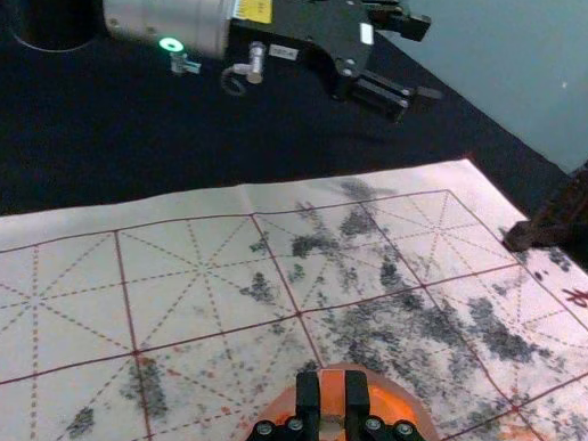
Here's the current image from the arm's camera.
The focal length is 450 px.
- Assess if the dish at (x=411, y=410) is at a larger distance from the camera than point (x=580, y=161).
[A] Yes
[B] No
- B
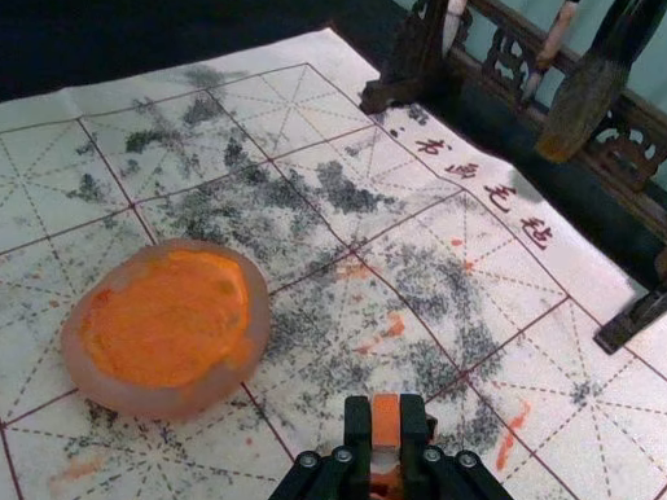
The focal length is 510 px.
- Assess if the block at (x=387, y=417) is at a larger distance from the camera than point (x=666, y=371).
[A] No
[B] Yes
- A
